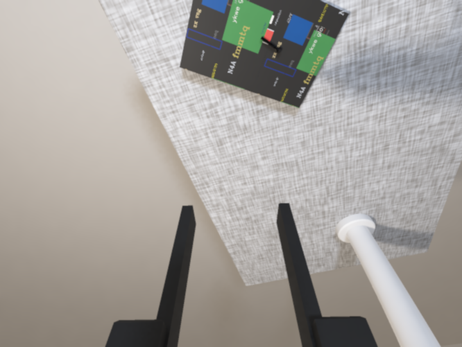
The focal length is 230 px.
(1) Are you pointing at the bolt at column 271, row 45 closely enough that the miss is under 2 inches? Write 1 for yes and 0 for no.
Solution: 0
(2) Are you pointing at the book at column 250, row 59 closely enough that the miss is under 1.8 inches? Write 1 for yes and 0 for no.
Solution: 1
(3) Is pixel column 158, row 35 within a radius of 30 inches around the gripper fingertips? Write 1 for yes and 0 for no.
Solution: 1
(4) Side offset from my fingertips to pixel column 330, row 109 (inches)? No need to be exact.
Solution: It comes to 7 inches to the right.
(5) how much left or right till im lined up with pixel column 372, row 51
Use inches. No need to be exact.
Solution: That's 8 inches to the right.
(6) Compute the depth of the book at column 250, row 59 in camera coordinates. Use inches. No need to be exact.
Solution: Estimated at 13 inches.
